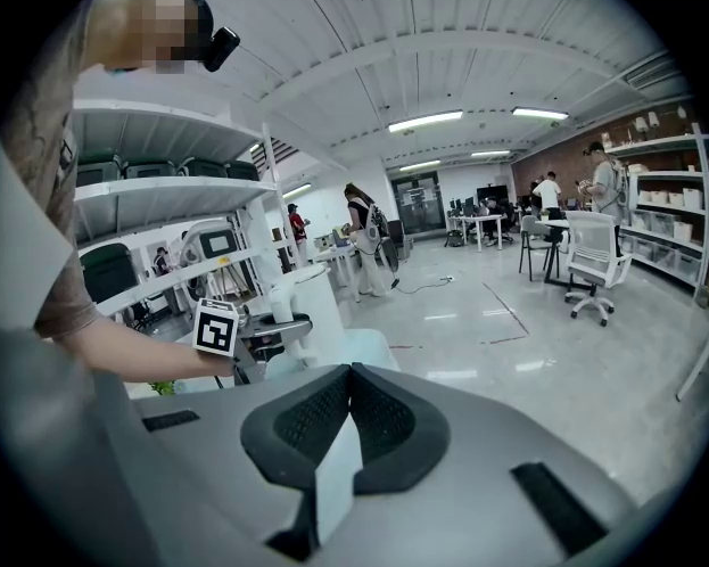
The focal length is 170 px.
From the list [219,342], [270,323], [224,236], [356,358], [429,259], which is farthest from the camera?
[429,259]

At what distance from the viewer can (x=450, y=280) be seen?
2.348 meters

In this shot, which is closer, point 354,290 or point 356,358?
point 356,358

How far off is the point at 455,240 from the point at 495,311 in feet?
11.531

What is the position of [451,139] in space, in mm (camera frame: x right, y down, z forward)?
(2569, -3820, 3397)

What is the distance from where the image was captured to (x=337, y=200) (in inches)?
179.49

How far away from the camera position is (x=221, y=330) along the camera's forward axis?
215 mm

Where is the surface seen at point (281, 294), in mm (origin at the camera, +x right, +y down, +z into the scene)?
(-136, 20, 307)

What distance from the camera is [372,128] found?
272.3 cm

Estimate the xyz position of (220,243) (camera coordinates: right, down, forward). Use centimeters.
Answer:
(-80.5, -23.9, 86.8)

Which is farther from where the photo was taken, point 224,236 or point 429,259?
point 429,259

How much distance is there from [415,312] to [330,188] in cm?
423.6

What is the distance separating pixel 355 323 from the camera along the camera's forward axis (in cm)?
190.7

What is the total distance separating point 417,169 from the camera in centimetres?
462.0

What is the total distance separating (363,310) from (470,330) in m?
1.240

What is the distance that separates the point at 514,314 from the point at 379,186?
430.0cm

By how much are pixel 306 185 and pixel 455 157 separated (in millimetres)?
4680

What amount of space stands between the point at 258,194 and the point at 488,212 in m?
4.840

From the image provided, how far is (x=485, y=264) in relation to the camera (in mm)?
2551

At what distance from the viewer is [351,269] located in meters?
2.271

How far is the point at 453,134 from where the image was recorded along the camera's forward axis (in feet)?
10.321

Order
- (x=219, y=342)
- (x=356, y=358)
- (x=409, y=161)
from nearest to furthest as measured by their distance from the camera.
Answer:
(x=219, y=342) < (x=356, y=358) < (x=409, y=161)

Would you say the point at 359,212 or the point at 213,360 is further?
the point at 359,212
